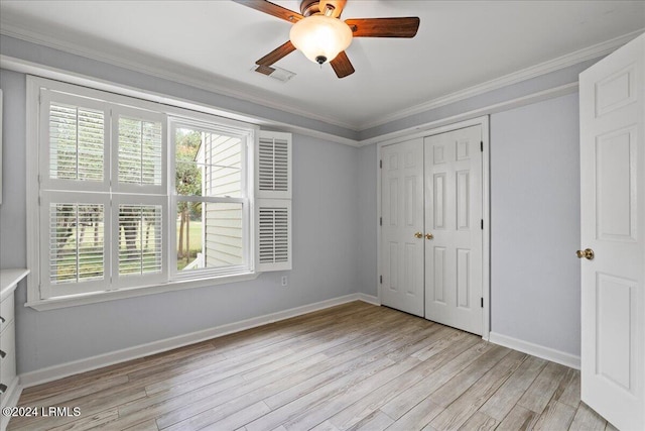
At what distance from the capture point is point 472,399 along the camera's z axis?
2.01 metres

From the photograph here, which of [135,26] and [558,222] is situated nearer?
[135,26]

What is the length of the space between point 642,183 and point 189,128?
11.2ft

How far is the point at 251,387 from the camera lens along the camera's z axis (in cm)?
214

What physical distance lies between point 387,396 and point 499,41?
2723mm

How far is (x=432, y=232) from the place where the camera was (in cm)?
346

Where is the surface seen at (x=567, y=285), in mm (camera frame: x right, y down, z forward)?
(2054, 582, 2469)

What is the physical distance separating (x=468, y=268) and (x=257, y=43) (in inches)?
115

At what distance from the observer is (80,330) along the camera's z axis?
7.70 feet

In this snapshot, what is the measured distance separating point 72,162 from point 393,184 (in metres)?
3.30

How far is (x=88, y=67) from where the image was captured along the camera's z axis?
2.32 meters

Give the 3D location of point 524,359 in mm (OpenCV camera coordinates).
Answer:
(1751, 1249, 2557)

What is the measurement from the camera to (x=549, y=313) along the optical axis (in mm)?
2566

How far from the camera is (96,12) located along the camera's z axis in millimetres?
1931

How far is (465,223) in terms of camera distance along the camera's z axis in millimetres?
3168

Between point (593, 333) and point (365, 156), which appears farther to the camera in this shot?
point (365, 156)

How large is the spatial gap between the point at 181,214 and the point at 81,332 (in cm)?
123

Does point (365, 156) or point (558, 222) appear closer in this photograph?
point (558, 222)

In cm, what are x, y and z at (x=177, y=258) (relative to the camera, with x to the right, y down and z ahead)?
(-141, 42, 288)

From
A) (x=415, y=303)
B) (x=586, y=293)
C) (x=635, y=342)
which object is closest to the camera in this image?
(x=635, y=342)

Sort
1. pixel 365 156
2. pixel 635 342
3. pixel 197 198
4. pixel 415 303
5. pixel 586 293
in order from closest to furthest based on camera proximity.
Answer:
1. pixel 635 342
2. pixel 586 293
3. pixel 197 198
4. pixel 415 303
5. pixel 365 156

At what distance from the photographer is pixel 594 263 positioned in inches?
74.6

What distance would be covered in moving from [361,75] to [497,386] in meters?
2.81
